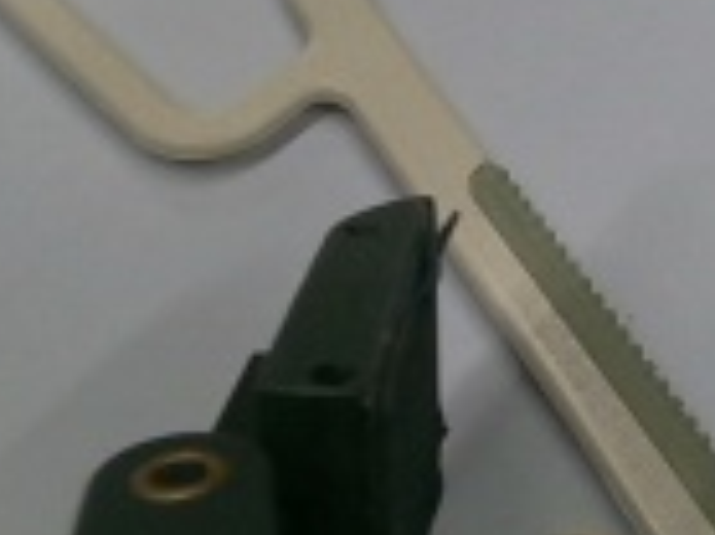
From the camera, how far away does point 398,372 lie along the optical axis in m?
0.08

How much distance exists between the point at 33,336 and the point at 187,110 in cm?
3.4

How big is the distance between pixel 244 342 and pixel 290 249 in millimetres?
13

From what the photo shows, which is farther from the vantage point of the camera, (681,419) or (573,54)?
(573,54)

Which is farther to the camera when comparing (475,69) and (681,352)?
(475,69)

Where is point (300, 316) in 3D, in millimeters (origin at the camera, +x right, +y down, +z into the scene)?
(-4, 4, 83)

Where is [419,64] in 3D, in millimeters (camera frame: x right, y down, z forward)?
(9, -27, 149)

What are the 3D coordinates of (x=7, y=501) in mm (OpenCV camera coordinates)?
(-36, 25, 125)

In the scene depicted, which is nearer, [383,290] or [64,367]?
[383,290]

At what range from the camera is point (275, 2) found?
15.5 cm

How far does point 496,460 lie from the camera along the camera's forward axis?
0.403 ft

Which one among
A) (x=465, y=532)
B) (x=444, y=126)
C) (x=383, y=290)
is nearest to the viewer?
(x=383, y=290)

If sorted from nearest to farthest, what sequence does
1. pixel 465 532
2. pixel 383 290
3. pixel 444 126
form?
pixel 383 290
pixel 465 532
pixel 444 126

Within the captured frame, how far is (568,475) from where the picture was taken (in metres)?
0.12

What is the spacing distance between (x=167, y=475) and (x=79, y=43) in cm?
9.4

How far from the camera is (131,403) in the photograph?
0.13 meters

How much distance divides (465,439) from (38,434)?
0.05 metres

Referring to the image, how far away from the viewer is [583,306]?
0.423 ft

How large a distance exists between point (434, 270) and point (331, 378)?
0.02 metres

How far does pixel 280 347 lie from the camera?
0.261 feet

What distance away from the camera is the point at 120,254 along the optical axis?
0.14m

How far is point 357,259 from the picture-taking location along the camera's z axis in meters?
0.09

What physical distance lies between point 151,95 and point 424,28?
3.7cm
